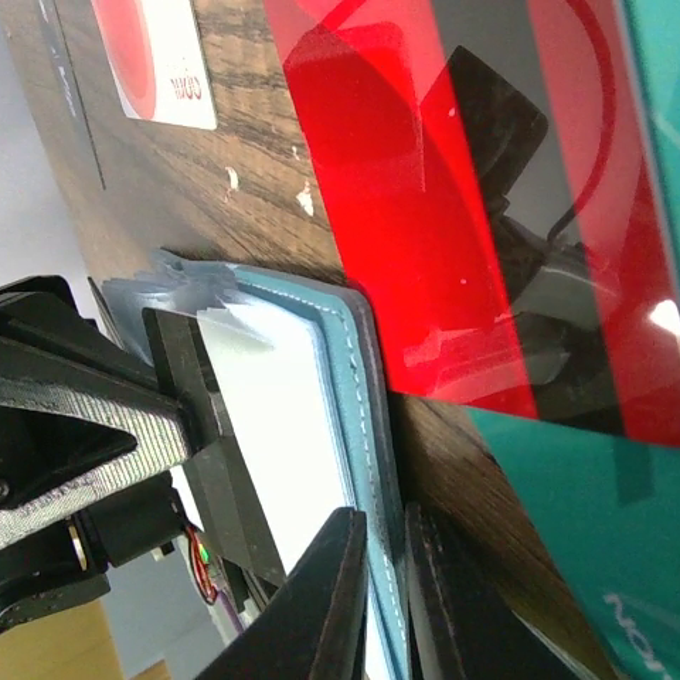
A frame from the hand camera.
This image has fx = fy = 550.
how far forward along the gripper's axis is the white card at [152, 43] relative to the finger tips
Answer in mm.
The white card at [152, 43] is 74 millimetres ahead.

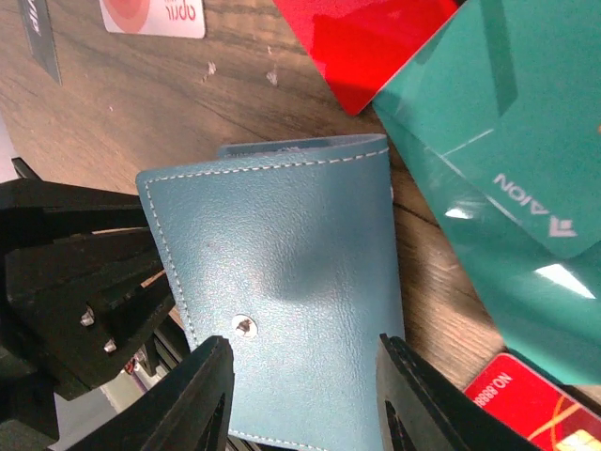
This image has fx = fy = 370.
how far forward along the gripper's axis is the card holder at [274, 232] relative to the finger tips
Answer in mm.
The card holder at [274, 232] is 16 millimetres ahead.

